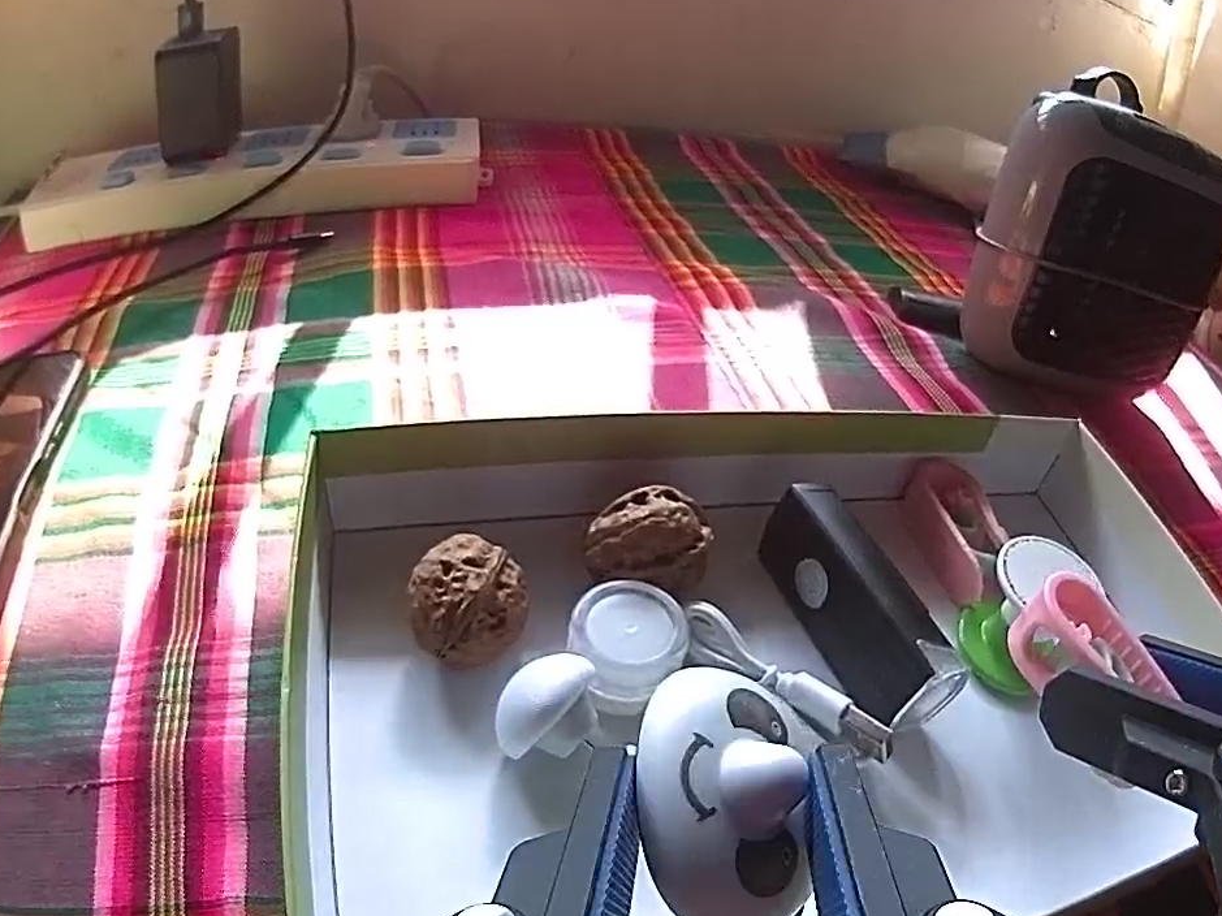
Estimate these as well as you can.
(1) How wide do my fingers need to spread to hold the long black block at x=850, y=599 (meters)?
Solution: About 0.029 m.
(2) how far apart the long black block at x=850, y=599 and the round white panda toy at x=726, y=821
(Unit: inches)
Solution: Estimated: 3.6 in.
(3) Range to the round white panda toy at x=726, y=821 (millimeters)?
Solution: The round white panda toy at x=726, y=821 sits about 112 mm away.
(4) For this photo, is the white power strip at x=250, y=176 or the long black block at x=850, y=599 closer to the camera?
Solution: The long black block is closer.
